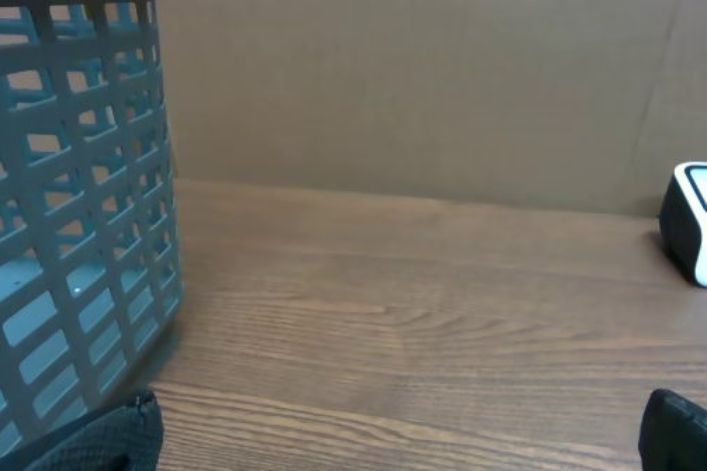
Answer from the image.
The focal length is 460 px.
the basket located at (62, 290) L/R of the fingertips:
Left.
the basket located at (62, 290) forward offset from the gripper tips along the gripper's pointing direction:
113 mm.
